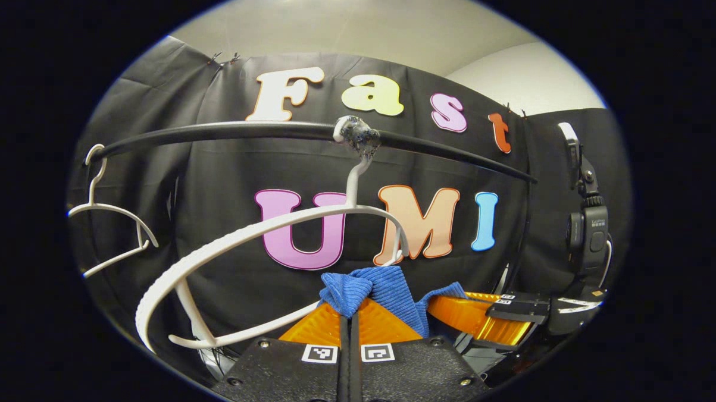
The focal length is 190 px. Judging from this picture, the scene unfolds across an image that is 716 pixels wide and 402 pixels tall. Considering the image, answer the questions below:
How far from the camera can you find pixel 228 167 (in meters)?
0.503

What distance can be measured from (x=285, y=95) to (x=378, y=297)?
2.463 feet

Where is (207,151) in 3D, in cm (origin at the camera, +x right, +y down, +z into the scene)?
(-50.7, -19.9, 47.5)

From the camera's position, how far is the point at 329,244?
545 mm

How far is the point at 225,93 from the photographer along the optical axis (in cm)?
49.5

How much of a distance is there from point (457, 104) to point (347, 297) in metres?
0.966

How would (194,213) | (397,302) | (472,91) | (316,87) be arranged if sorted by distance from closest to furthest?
(397,302)
(194,213)
(316,87)
(472,91)

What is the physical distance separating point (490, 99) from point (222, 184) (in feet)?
4.505

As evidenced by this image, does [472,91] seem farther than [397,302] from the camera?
Yes

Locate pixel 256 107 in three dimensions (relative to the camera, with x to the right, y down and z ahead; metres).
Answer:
(-0.362, -0.394, 0.543)

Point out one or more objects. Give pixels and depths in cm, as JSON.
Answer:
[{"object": "taped wad", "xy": [356, 136], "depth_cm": 15.0}]

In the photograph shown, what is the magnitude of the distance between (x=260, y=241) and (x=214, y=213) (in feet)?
0.621

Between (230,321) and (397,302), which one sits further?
(230,321)

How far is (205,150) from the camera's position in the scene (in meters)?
0.471

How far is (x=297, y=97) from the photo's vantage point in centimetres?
58.2

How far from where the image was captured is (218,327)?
1.447 ft

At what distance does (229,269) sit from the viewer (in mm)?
484

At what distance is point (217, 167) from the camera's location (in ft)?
1.602
